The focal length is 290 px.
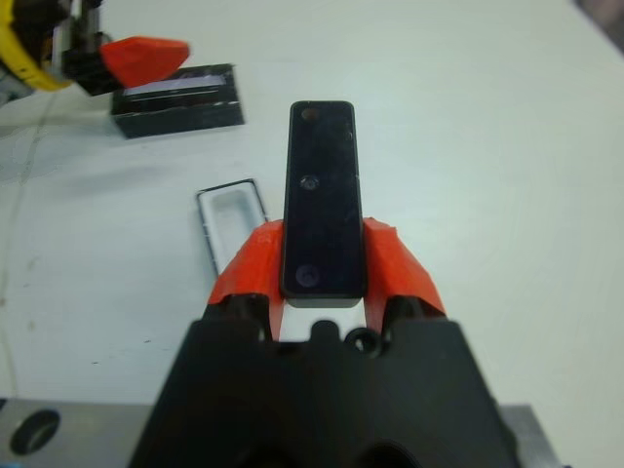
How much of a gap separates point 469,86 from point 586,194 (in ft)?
0.554

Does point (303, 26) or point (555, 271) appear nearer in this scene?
point (555, 271)

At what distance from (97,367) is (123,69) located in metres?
0.204

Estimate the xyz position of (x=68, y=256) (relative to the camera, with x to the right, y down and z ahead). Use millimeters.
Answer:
(-196, 3, 224)

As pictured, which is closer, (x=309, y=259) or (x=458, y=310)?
(x=309, y=259)

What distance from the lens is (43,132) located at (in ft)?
0.859

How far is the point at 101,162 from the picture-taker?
255mm

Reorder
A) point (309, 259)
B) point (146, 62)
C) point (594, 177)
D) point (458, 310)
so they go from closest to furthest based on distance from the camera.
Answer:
point (309, 259)
point (146, 62)
point (458, 310)
point (594, 177)

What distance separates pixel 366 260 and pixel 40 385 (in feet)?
0.793

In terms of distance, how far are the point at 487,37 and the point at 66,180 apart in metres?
0.493

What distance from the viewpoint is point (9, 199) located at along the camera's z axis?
0.774 feet

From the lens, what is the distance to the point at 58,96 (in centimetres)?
27.8

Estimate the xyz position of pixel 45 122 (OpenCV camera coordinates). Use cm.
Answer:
(-25.9, -12.2, 26.5)

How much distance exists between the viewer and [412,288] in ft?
0.250

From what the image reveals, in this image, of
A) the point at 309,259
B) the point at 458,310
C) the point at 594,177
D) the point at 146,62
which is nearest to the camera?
the point at 309,259

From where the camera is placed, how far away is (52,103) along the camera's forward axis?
0.273 metres

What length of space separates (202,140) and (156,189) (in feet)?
0.207

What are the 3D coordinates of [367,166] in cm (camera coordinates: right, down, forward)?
(4.4, -8.3, 27.9)

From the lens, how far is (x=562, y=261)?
260 millimetres

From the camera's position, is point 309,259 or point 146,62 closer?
point 309,259

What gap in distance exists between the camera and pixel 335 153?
118 mm

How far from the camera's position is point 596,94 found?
0.348 m

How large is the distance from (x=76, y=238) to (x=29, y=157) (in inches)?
3.93
